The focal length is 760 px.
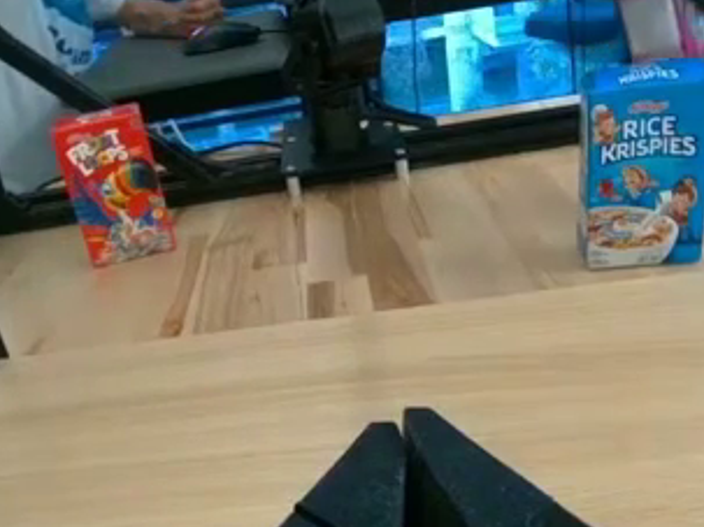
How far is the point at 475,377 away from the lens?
0.339m

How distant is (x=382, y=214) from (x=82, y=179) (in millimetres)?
252

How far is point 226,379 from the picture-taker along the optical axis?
0.366m

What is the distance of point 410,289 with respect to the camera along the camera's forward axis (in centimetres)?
52.6

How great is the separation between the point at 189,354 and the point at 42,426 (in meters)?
0.080

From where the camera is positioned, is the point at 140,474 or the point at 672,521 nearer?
the point at 672,521

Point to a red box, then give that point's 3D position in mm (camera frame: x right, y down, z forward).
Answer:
[112, 184], at (-198, -65, 623)

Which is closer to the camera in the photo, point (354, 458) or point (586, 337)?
point (354, 458)

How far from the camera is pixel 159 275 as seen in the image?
0.606m

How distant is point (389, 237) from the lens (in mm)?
612

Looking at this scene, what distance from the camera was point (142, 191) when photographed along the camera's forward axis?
0.633 m

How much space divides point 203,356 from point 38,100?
0.499 m

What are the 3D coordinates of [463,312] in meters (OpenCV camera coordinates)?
(0.058, 0.026, 0.396)

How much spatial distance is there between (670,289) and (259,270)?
0.309 m

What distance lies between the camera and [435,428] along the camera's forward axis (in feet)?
0.313

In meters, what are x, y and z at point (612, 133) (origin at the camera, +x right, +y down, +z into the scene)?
(0.159, -0.079, 0.474)

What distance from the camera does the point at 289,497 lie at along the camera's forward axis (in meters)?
0.283

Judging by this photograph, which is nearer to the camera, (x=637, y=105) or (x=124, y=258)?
(x=637, y=105)
